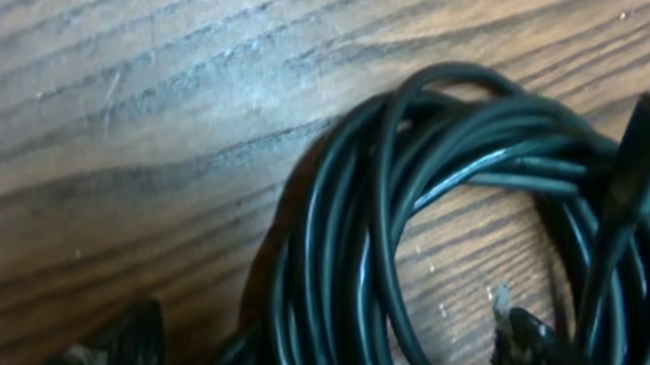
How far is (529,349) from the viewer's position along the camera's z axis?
0.270 ft

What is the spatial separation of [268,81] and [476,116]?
0.148 feet

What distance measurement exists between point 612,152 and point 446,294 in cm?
4.9

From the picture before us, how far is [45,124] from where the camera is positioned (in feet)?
0.327

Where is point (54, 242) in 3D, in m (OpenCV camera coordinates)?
(-0.051, 0.011, 0.100)

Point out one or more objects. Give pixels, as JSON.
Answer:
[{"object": "cables", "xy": [343, 256]}]

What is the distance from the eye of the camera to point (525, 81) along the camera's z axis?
13.0 centimetres

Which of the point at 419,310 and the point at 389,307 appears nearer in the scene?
the point at 389,307

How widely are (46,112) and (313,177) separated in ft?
0.175

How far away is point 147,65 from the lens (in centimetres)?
10.5

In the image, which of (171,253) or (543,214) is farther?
(543,214)

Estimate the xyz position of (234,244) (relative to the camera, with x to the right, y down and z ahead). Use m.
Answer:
(-0.019, 0.013, 0.109)

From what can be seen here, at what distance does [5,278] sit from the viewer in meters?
0.097

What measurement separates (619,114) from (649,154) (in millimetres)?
51

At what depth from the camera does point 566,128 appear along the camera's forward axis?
0.111 meters

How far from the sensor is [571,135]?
0.110m

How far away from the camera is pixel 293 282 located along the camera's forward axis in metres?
0.099
